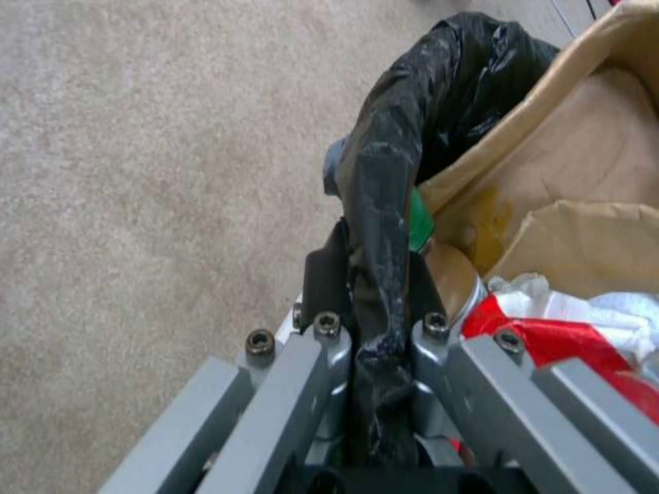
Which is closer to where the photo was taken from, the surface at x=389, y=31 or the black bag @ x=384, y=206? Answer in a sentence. The black bag @ x=384, y=206 sits closer.
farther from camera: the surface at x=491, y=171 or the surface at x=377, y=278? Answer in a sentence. That's the surface at x=491, y=171.
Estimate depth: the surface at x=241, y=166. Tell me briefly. 464 millimetres from the camera.
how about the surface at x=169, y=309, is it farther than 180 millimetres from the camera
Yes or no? yes
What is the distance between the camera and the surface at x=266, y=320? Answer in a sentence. The surface at x=266, y=320 sits about 429 millimetres away.
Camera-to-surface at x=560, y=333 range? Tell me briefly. Maybe 115 millimetres.
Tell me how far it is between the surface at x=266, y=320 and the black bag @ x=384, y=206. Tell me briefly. Close to 355 millimetres.
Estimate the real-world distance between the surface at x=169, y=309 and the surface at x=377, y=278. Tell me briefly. Roughly 346 millimetres.
